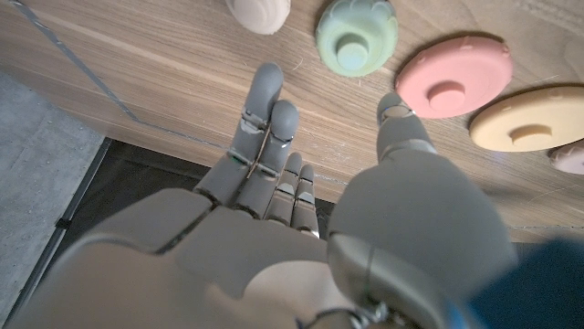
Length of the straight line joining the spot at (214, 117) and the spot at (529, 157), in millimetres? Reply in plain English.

The 3D distance between the spot at (214, 117) and the spot at (529, 157) comes to 475 millimetres.

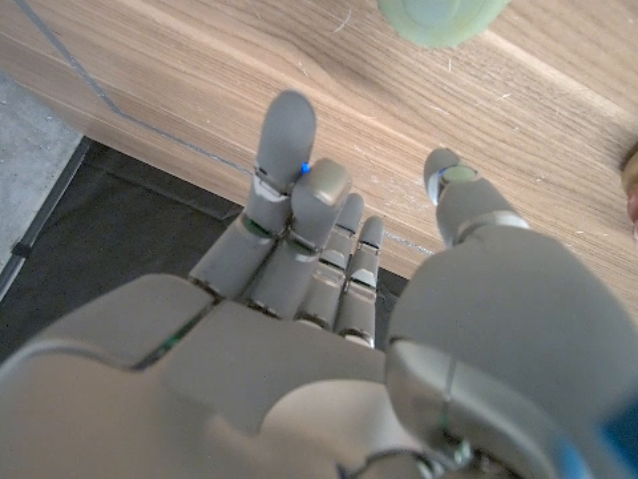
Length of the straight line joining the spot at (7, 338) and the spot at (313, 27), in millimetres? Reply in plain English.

The 3D distance between the spot at (7, 338) and the spot at (313, 27) comes to 849 millimetres.

